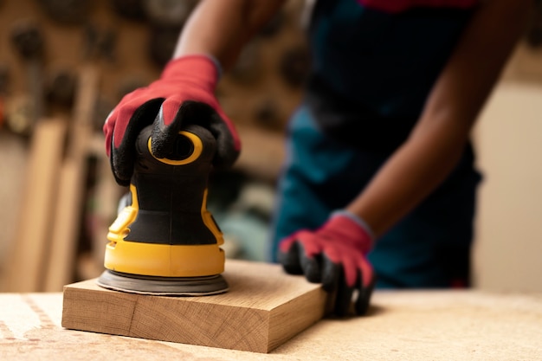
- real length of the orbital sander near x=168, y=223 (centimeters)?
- 15.8 centimeters.
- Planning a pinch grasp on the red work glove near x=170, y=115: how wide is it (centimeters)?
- 11.5 centimeters.
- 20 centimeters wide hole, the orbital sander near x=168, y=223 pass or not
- Yes.
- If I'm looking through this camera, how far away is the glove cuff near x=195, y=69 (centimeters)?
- 103.8 centimeters.
